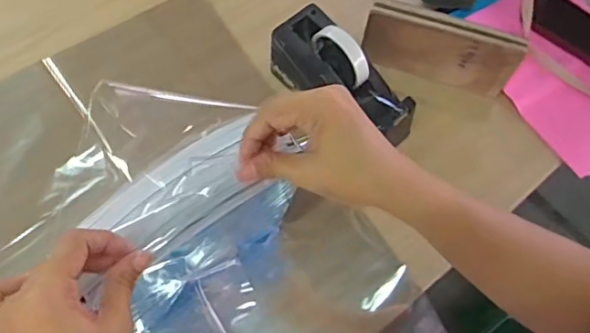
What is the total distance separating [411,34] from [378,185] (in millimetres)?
416

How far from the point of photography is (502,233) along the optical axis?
0.386 metres

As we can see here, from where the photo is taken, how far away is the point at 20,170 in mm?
686

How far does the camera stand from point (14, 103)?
70.2 centimetres

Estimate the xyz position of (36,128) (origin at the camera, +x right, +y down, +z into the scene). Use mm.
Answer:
(-351, -52, 714)

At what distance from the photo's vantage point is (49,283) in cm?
29.4

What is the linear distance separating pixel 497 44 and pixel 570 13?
0.280 metres

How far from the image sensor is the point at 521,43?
677mm

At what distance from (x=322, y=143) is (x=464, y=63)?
17.88 inches

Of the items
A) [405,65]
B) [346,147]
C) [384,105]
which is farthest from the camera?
[405,65]

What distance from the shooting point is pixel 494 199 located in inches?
30.67

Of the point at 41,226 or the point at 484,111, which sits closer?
the point at 41,226

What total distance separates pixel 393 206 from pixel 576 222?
1.188 metres

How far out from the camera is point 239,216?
0.671m

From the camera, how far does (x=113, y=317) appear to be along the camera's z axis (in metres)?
0.320

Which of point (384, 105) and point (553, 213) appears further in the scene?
point (553, 213)

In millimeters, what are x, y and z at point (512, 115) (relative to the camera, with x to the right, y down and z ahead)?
(308, -72, 762)

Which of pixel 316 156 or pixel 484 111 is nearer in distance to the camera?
pixel 316 156

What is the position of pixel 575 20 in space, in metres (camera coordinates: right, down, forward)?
(0.451, -0.234, 0.866)

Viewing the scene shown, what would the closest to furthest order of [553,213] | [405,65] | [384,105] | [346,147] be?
[346,147] → [384,105] → [405,65] → [553,213]

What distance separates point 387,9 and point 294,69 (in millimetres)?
142

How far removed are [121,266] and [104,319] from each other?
1.49 inches

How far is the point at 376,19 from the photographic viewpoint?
0.689 m
